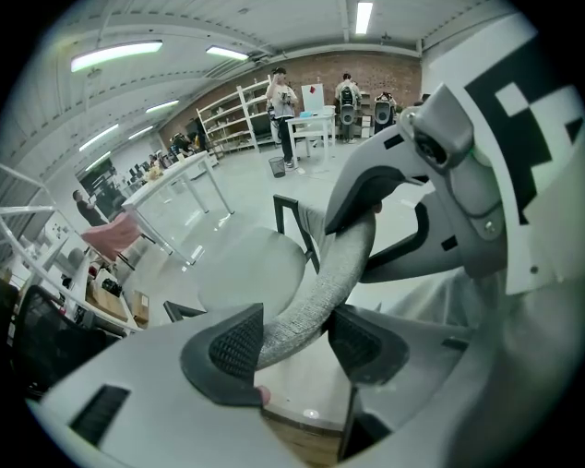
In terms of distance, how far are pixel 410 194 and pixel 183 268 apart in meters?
2.76

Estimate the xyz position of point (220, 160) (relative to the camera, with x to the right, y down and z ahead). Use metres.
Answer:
(-2.476, -2.559, 4.186)

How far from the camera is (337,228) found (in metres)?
0.14

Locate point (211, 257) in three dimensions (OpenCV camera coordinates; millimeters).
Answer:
(-804, 229, 1265)

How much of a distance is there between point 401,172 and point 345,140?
4156 mm

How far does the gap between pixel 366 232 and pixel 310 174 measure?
2.20 meters

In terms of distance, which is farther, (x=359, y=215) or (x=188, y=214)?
(x=188, y=214)

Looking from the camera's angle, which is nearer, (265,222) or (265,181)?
(265,222)

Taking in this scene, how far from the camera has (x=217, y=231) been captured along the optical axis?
1.52 meters

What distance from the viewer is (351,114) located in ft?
8.21

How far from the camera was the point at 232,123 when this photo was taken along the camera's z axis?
376.7 cm

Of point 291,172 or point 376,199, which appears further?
point 291,172

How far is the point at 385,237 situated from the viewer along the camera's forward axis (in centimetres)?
108.0

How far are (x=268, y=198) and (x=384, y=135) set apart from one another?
5.962 ft

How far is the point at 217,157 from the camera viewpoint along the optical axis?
441.4 centimetres

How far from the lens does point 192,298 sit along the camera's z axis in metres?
0.98

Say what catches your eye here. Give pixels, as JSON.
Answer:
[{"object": "grey fabric backrest", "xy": [323, 273]}]

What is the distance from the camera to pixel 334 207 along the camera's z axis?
0.13 metres
